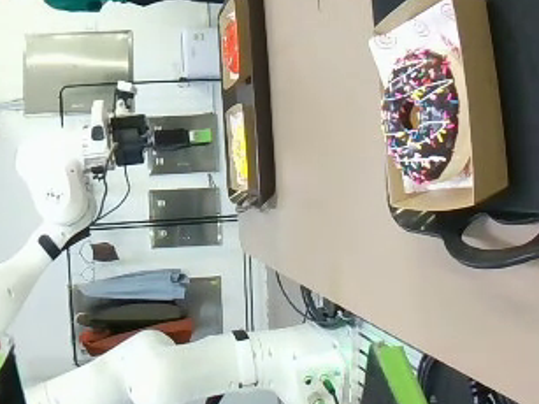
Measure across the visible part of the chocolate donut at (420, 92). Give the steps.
Actual size: about 8.9 cm
Opposite edges: (420, 51), (420, 183)
Size in the image = 183 - 51 = 132 px
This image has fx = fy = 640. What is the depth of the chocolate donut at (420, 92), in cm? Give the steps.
Depth = focal length * actual size / size in the image = 640 * 8.9 / 132 = 43.2 cm
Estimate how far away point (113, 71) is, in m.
4.401
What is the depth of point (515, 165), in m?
0.355
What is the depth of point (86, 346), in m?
4.164
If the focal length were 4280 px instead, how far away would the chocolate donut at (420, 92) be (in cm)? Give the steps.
Depth = focal length * actual size / size in the image = 4280 * 8.9 / 132 = 288.6 cm
